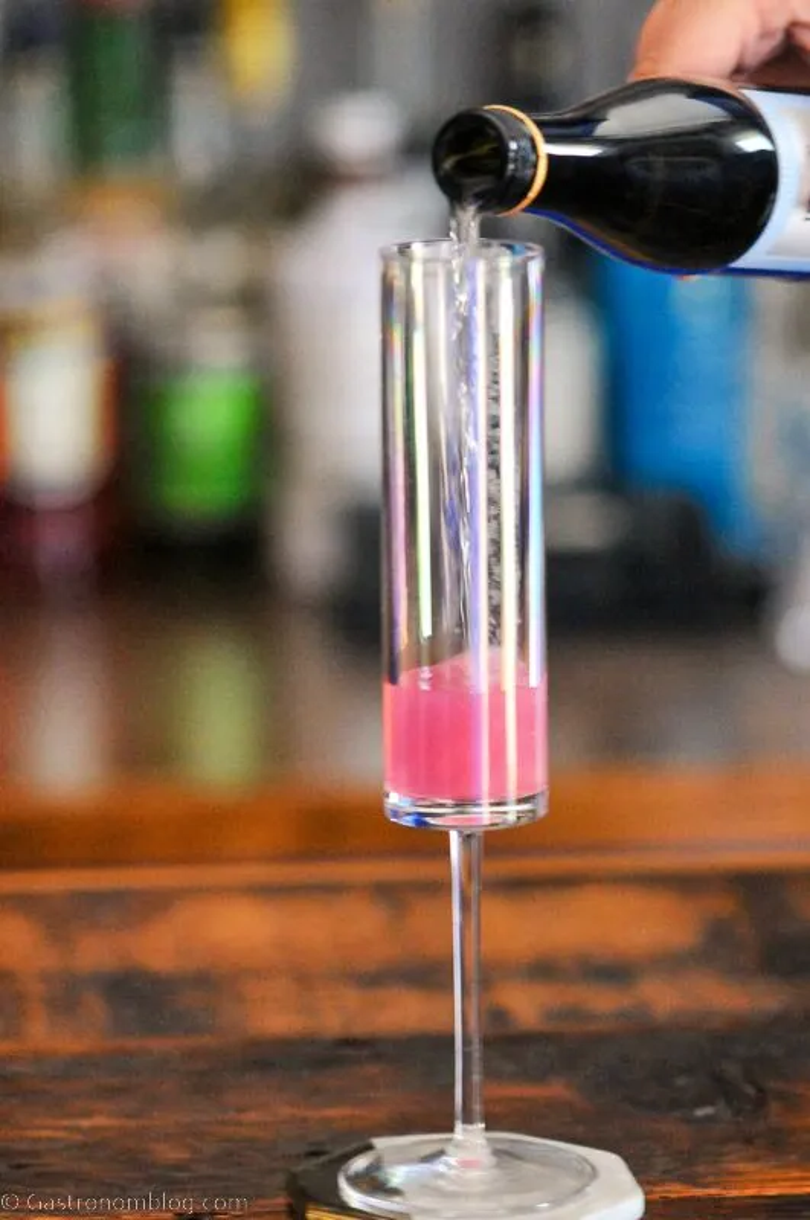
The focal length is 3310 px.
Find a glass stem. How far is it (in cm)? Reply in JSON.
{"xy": [466, 995], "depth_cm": 103.7}
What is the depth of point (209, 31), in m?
1.856
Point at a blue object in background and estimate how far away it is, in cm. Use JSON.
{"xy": [682, 394], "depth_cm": 173.7}
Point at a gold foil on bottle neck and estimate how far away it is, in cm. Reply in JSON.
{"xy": [540, 157], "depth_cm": 105.3}
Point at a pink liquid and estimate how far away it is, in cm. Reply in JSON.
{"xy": [464, 735], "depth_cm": 102.2}
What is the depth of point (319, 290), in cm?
173.5
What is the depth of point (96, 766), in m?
1.363
